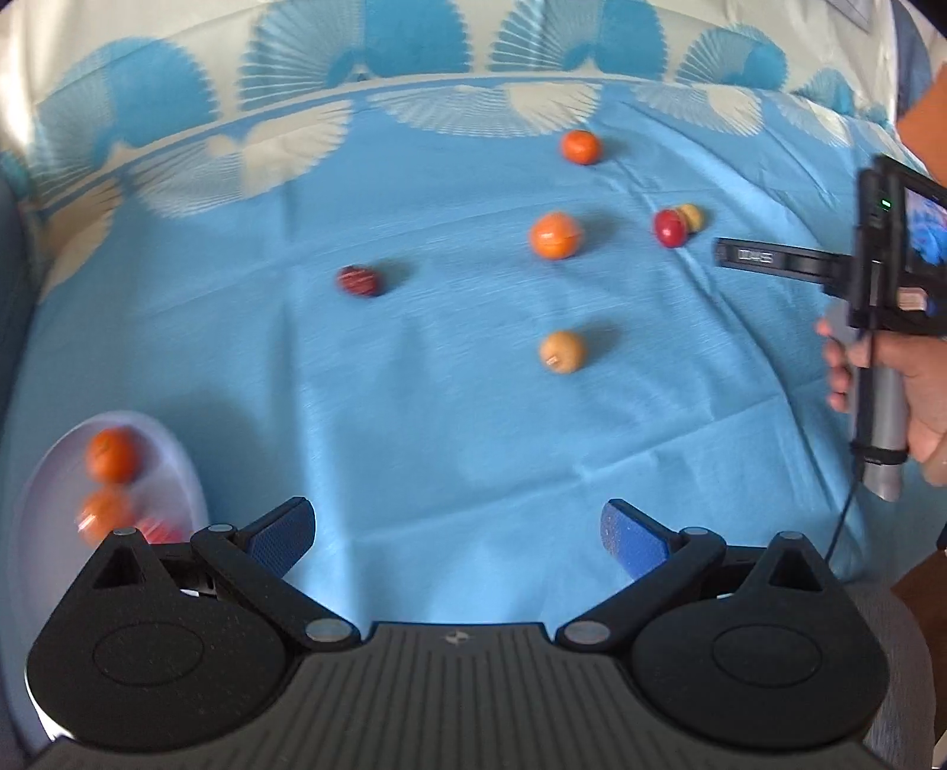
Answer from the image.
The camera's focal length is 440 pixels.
<question>Hey, how wide's the orange fruit at (557, 233)?</question>
<answer>About 36 mm</answer>
<question>please estimate depth for the orange fruit at (557, 233)</question>
<answer>About 297 mm</answer>
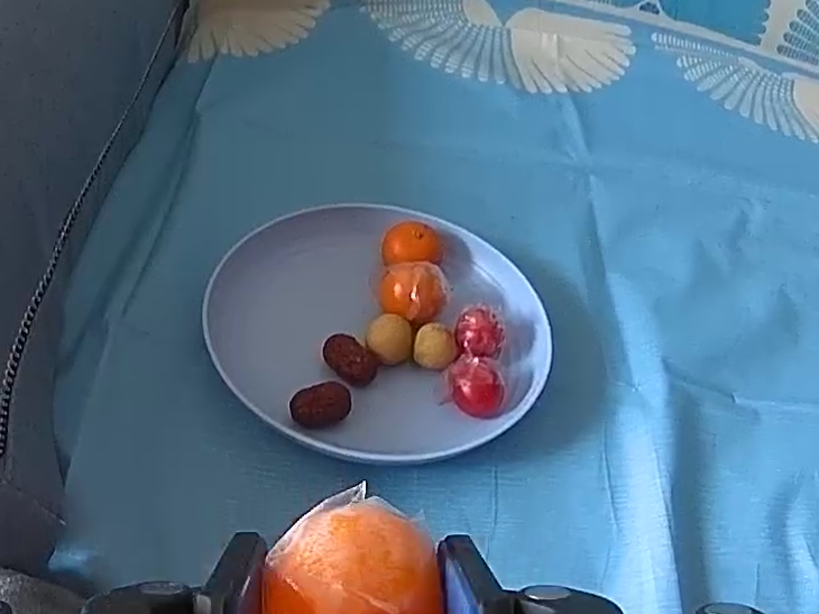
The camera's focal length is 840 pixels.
<question>Hey, how wide's the plate at (297, 283)?</question>
<answer>About 201 mm</answer>
<question>please estimate depth for the plastic-wrapped orange at (353, 592)</question>
<answer>About 128 mm</answer>
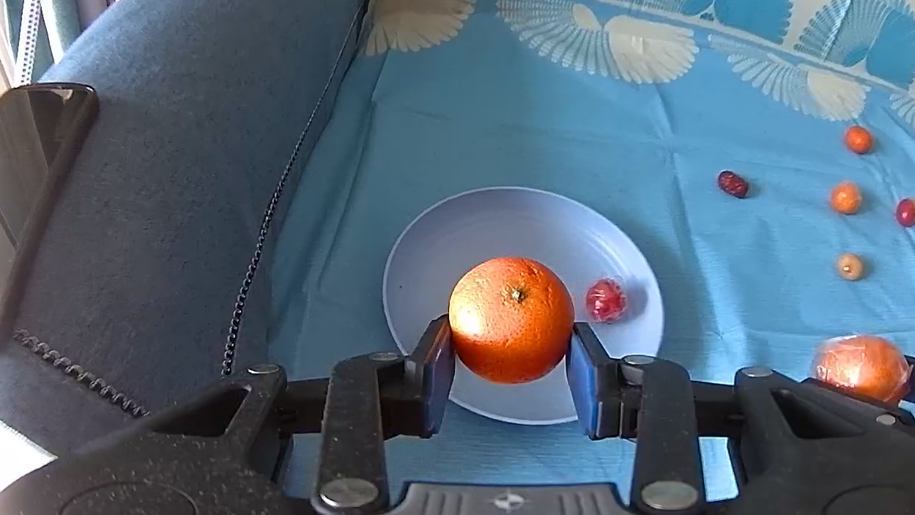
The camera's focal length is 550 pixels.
<question>Hey, how wide's the bare orange at (510, 313)?</question>
<answer>About 33 mm</answer>
<question>please estimate depth for the white plate at (465, 230)</question>
<answer>About 425 mm</answer>
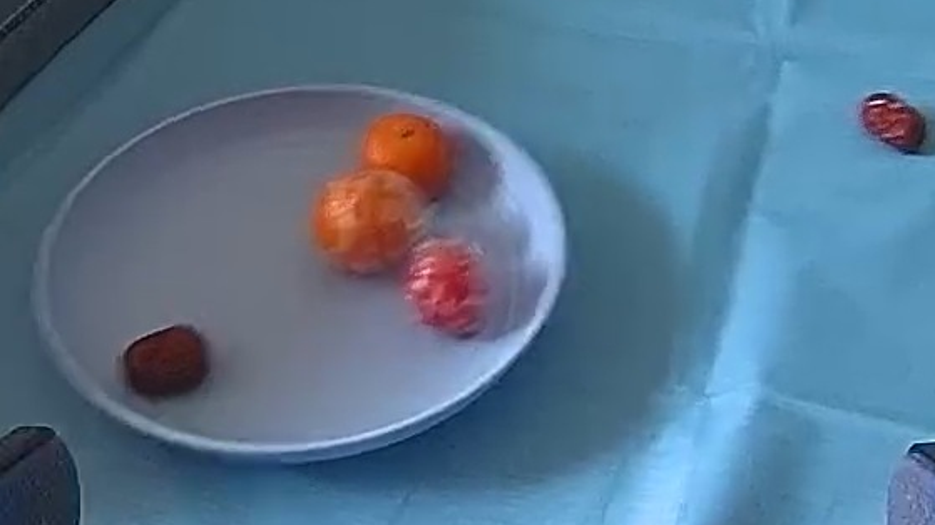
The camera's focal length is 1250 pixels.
<question>please estimate depth for the plate at (193, 228)</question>
<answer>About 500 mm</answer>
